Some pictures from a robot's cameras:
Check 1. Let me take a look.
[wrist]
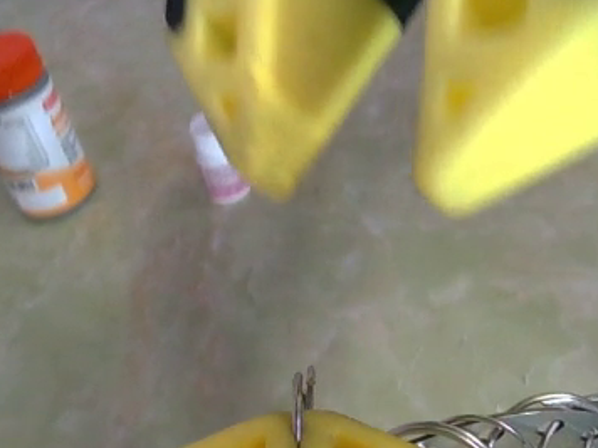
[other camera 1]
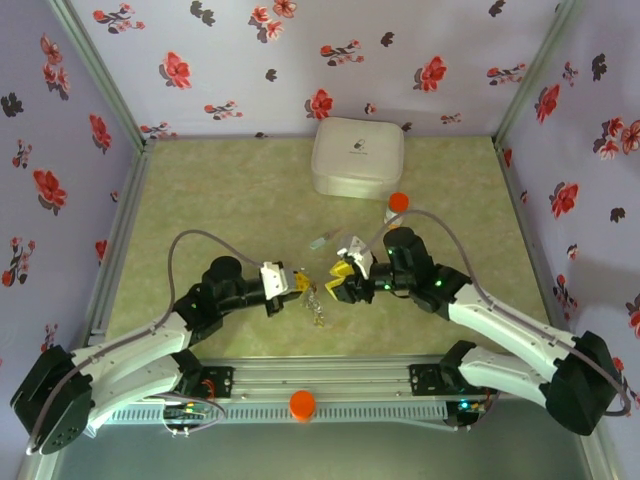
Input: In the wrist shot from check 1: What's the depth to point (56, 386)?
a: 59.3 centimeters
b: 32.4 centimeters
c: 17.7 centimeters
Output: b: 32.4 centimeters
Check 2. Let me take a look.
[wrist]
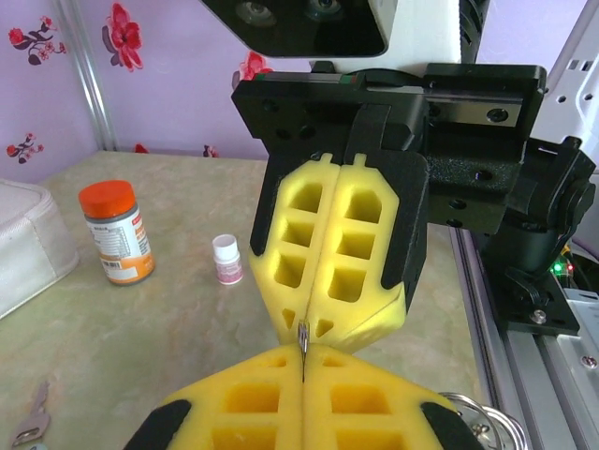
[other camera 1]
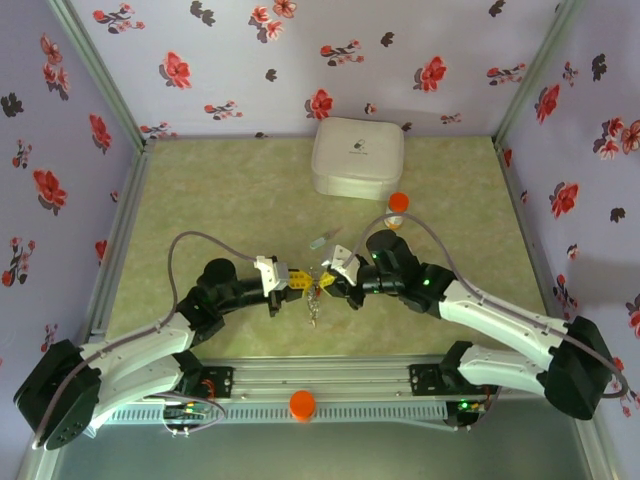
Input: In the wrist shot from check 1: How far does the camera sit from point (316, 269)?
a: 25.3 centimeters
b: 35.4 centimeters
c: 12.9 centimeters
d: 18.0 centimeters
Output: b: 35.4 centimeters
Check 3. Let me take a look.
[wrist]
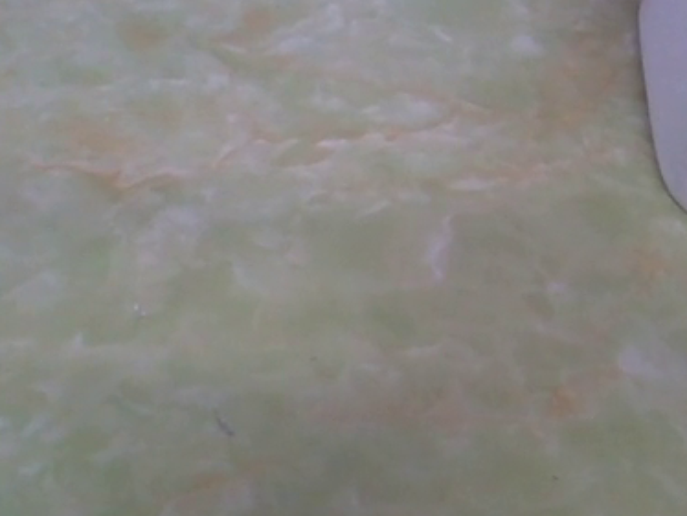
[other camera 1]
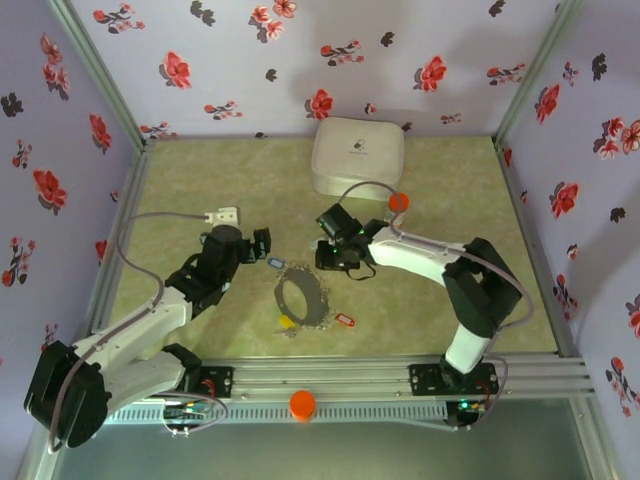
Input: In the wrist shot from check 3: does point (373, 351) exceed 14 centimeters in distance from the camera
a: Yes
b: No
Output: a: Yes
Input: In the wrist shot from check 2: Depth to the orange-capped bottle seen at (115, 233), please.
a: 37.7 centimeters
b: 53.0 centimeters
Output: a: 37.7 centimeters
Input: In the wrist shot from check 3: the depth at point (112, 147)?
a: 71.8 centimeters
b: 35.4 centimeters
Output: b: 35.4 centimeters
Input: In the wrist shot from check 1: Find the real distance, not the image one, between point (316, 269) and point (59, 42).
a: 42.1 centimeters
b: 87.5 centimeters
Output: a: 42.1 centimeters
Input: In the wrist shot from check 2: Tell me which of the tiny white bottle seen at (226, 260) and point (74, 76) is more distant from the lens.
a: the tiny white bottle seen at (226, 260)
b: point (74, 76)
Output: b: point (74, 76)
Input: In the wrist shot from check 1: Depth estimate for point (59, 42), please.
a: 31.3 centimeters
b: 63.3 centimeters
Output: b: 63.3 centimeters
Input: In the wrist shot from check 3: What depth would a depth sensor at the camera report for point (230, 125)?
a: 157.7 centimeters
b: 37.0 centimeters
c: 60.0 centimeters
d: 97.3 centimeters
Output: b: 37.0 centimeters
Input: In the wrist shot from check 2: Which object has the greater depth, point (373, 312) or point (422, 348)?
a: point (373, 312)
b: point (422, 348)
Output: b: point (422, 348)
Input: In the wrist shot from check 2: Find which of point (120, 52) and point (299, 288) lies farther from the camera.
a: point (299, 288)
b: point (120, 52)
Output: b: point (120, 52)
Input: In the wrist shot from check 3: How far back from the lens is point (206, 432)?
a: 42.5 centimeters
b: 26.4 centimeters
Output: b: 26.4 centimeters
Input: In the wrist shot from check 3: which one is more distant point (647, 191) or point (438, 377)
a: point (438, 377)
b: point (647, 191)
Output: b: point (647, 191)
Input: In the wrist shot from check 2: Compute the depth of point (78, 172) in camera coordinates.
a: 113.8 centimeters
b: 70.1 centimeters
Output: b: 70.1 centimeters
